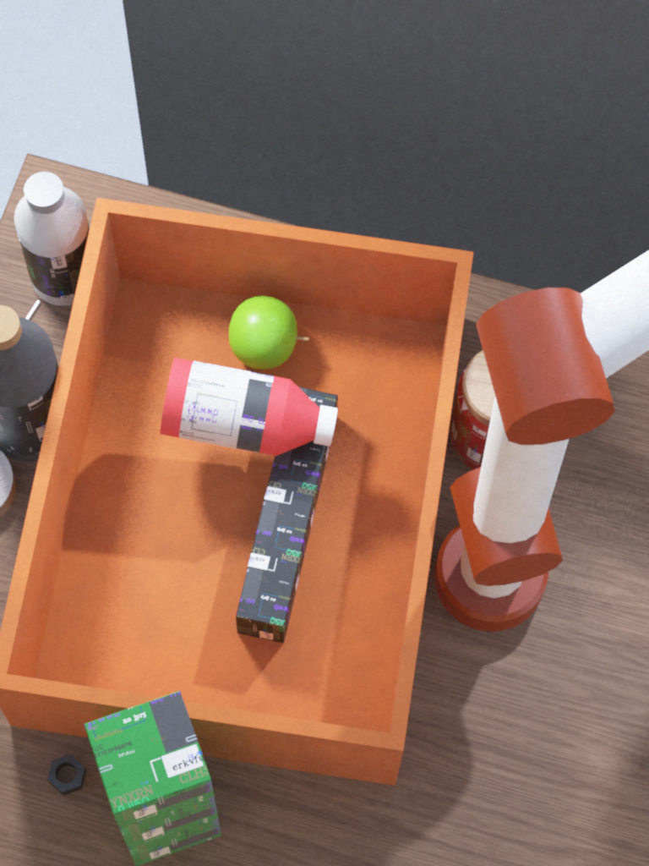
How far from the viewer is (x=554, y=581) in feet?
5.168

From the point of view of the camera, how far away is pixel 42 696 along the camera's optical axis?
55.79 inches

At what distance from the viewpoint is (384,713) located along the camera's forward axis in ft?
5.021

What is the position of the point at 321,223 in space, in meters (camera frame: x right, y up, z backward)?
(-0.003, 0.237, -2.239)

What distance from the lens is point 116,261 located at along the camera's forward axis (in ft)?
5.357

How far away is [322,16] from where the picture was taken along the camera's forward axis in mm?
1857

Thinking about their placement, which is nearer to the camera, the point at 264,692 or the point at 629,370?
the point at 264,692

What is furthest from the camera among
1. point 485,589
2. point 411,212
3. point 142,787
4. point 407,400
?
point 411,212

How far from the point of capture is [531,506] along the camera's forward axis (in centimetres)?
134.2

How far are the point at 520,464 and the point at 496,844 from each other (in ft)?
1.221

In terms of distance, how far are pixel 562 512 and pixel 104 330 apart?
15.85 inches

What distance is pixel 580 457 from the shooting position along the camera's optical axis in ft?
5.299

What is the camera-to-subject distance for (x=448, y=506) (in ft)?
5.242

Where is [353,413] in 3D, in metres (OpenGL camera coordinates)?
(0.024, 0.016, -1.623)

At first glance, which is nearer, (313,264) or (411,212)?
(313,264)

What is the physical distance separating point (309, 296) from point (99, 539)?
0.267 m

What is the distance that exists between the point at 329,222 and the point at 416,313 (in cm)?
61.0
